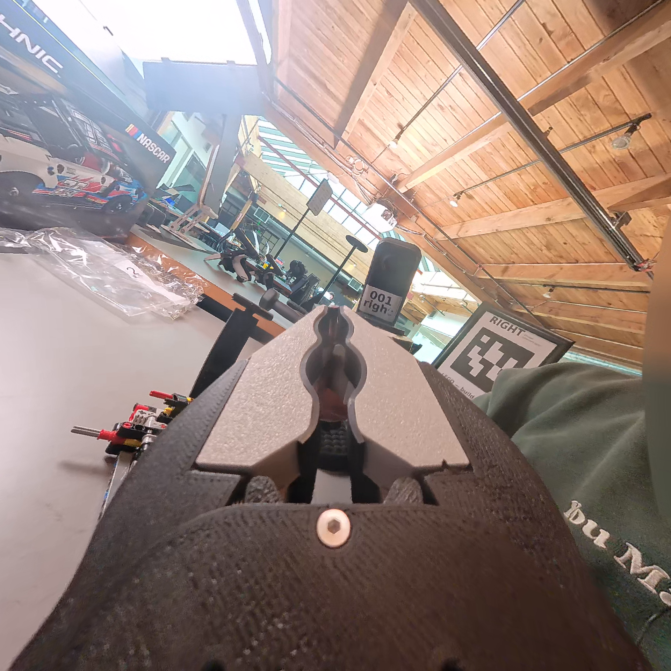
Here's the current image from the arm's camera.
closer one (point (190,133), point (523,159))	Point (523,159)
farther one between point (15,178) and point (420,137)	Point (420,137)
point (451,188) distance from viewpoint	13.9 ft
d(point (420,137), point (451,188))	2.9 ft
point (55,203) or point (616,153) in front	Point (55,203)
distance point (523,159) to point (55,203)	13.2 ft
